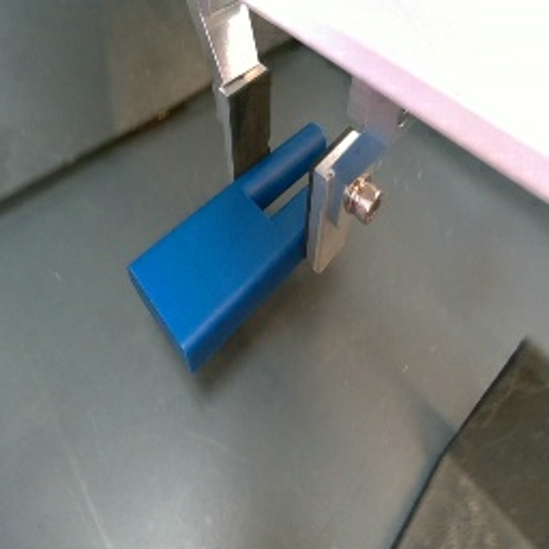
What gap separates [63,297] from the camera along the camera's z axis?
15.5 cm

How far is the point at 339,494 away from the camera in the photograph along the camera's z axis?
0.12m

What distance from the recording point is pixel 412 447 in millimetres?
128

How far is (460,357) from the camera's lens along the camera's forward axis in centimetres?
14.7

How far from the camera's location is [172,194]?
0.19m

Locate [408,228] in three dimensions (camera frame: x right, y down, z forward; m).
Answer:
(0.077, -0.019, 0.182)

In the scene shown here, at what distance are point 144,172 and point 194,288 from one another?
10.6 cm

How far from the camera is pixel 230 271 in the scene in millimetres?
119

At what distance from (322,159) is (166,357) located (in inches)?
3.49

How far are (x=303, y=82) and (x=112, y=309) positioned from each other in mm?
182

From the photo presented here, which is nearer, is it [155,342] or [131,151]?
[155,342]

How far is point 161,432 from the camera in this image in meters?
0.13

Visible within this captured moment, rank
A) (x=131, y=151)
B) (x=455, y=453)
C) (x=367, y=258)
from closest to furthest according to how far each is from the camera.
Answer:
(x=455, y=453) → (x=367, y=258) → (x=131, y=151)

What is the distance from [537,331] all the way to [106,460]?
190 mm

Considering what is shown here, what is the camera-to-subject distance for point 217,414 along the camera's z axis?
0.13 m

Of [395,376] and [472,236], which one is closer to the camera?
[395,376]

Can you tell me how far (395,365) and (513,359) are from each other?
44mm

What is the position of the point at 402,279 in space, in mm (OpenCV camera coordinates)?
(66, 2, 165)

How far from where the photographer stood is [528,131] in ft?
0.18

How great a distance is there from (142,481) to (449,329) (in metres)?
0.14

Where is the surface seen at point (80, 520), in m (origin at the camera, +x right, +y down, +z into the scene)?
(-0.064, 0.063, 0.113)

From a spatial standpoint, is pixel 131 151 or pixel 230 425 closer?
pixel 230 425

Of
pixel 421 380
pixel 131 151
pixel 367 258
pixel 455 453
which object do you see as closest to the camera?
pixel 455 453
